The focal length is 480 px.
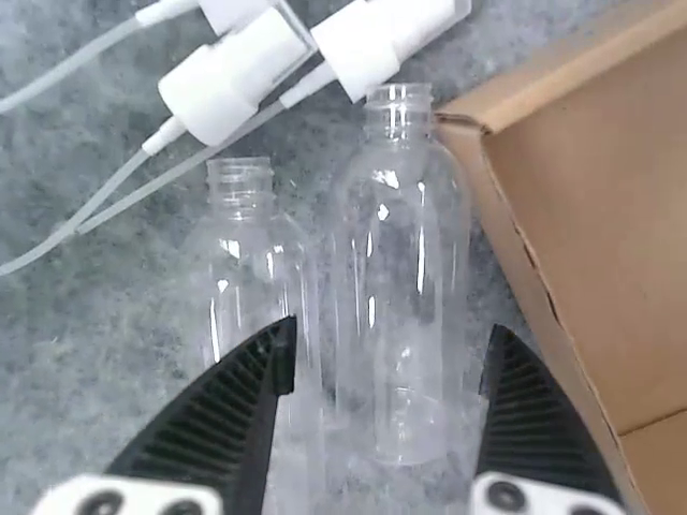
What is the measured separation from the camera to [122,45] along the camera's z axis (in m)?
0.159

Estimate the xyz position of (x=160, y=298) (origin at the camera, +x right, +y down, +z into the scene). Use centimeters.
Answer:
(-7.2, 1.5, 18.2)

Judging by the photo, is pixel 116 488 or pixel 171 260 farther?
pixel 171 260

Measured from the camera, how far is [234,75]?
155mm

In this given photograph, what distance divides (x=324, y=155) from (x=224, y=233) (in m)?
0.046

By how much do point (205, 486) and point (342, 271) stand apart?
0.376 feet

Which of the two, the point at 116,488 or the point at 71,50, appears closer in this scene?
the point at 116,488

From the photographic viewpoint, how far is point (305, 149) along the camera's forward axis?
0.175 m

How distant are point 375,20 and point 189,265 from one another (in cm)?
10.7

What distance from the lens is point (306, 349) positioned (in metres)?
0.193

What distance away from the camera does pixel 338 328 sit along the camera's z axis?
19.2 cm

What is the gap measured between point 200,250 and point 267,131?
50 millimetres

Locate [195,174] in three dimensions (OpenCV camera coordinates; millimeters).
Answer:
(-55, -30, 171)

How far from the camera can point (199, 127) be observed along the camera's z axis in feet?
0.523

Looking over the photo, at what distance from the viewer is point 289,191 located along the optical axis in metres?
0.179

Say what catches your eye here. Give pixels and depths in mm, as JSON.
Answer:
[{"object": "cardboard box", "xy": [601, 205], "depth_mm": 192}]

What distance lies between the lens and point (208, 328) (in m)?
0.186
